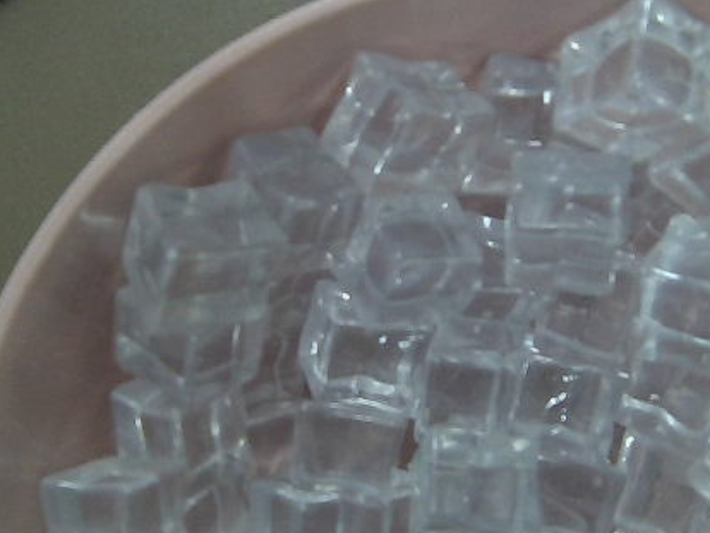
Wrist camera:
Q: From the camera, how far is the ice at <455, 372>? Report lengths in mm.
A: Roughly 172 mm from the viewpoint.
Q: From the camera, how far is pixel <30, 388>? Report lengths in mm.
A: Roughly 139 mm from the viewpoint.
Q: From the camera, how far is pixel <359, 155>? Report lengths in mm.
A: Roughly 155 mm from the viewpoint.
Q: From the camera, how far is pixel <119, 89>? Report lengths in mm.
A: Roughly 234 mm from the viewpoint.
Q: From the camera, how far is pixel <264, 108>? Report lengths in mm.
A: Roughly 149 mm from the viewpoint.
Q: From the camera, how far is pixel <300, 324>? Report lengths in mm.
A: Roughly 172 mm from the viewpoint.
